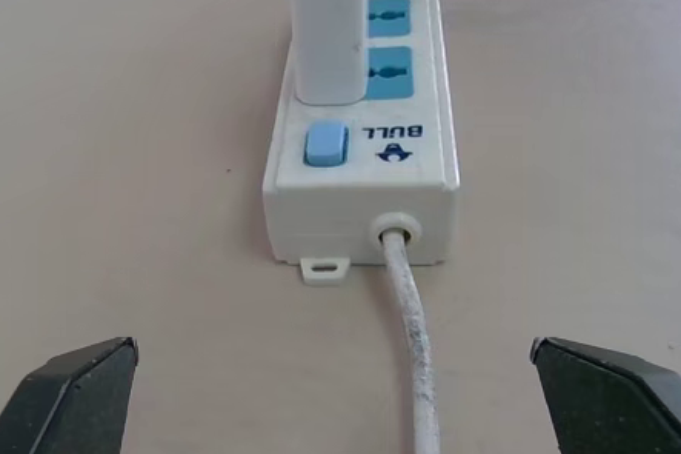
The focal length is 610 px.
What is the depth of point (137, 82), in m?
0.297
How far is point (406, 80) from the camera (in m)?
0.203
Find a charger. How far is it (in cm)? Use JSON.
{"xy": [329, 22], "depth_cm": 18.1}
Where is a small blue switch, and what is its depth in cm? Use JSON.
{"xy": [325, 145], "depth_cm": 18.5}
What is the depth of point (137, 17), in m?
0.342
